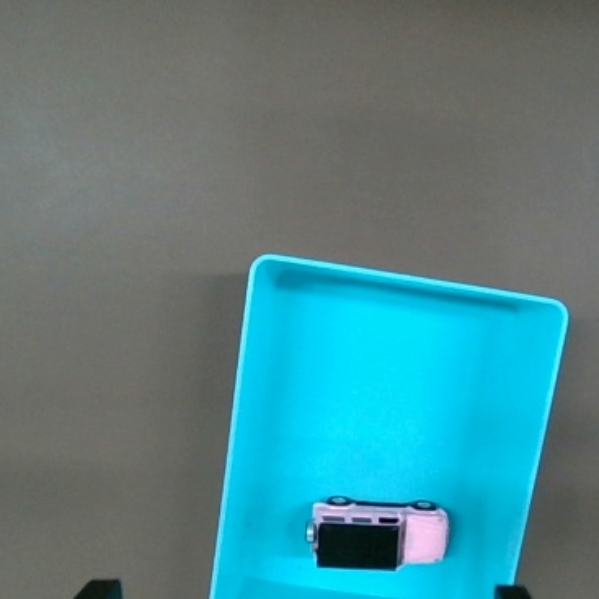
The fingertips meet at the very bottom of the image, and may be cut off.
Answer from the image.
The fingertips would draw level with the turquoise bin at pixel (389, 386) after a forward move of 375 mm.
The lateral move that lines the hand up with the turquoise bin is 43 mm to the right.
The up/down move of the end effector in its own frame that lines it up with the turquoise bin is 1 mm up.
